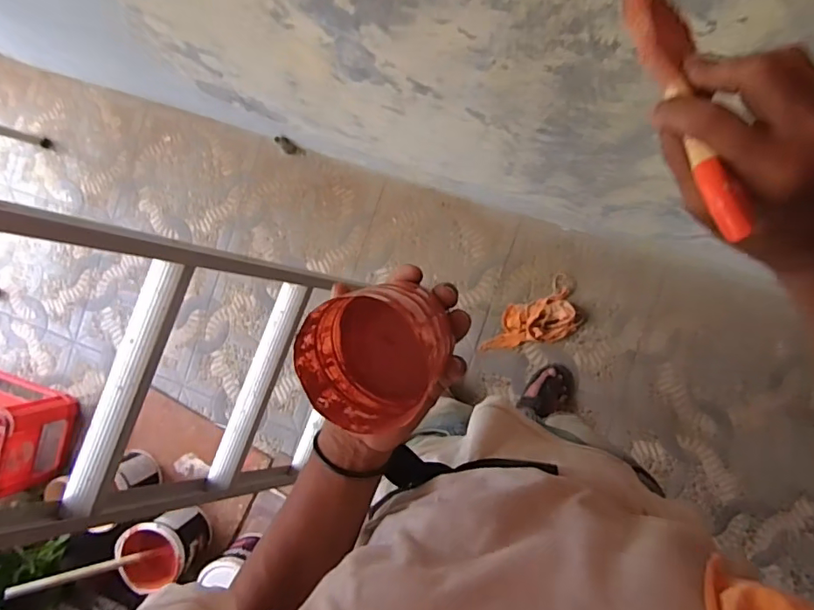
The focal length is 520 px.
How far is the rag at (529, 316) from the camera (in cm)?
141.8
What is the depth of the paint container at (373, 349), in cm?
34.9
